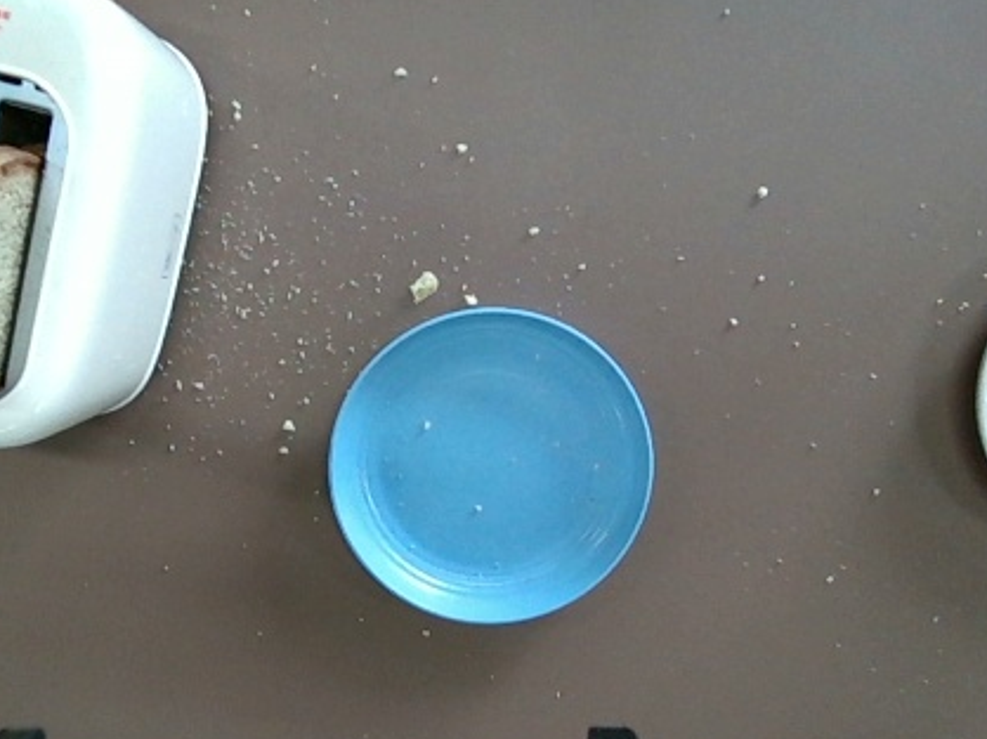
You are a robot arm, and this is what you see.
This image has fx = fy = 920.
i need the depth for the blue plate
Report lengths in mm. Format: JSON

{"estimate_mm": 573}

Would a 100 mm slot accommodate the blue plate widthwise? Format: JSON

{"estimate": false}

